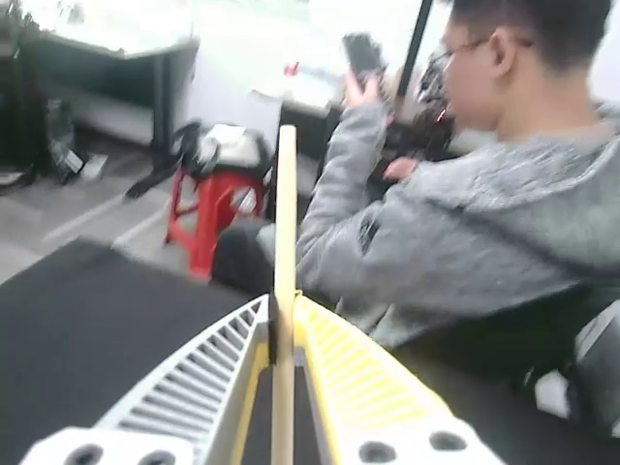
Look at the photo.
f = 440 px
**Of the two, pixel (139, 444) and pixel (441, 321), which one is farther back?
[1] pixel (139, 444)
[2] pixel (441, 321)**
2

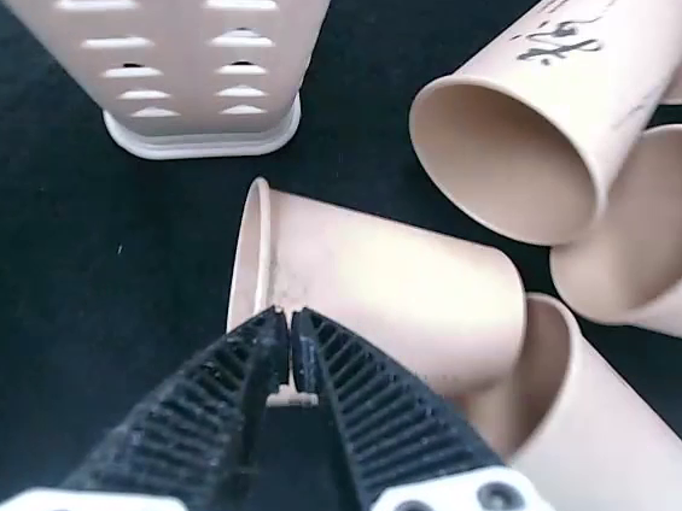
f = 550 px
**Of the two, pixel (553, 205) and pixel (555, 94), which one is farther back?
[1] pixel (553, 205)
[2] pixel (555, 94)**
1

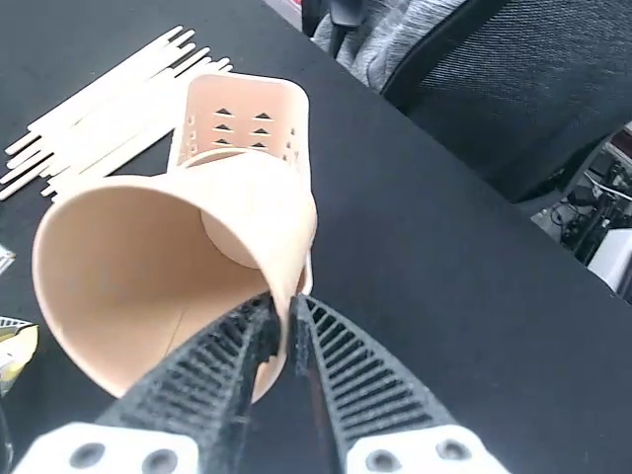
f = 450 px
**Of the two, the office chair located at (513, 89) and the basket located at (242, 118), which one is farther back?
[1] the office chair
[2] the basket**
1

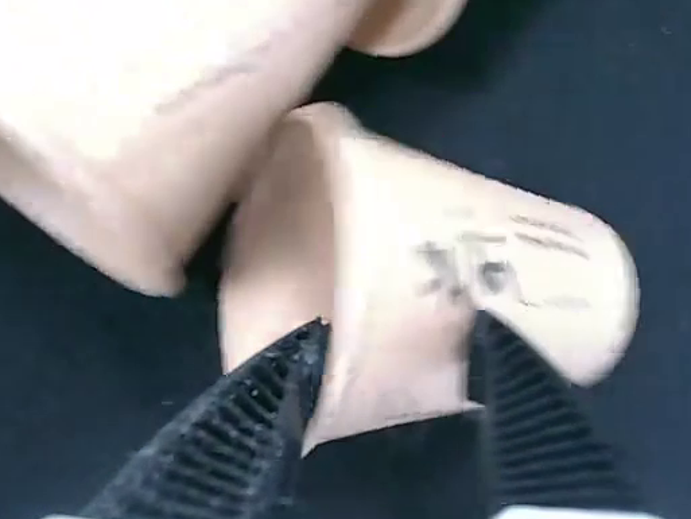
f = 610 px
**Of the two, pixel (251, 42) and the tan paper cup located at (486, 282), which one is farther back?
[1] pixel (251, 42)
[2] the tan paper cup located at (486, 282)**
2

